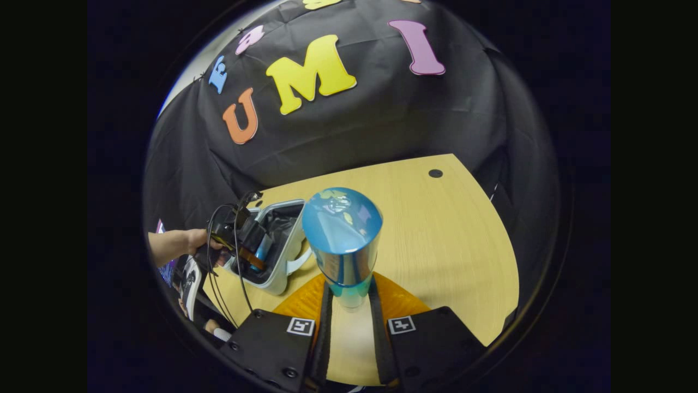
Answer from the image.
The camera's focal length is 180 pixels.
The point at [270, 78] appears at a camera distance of fifty-two centimetres.
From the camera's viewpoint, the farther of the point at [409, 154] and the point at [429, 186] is the point at [409, 154].
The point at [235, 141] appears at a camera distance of seventy-nine centimetres.
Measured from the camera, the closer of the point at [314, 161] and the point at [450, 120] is the point at [450, 120].
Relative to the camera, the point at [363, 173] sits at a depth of sixty-seven centimetres.
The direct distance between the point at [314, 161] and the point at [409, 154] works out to forty-two centimetres.
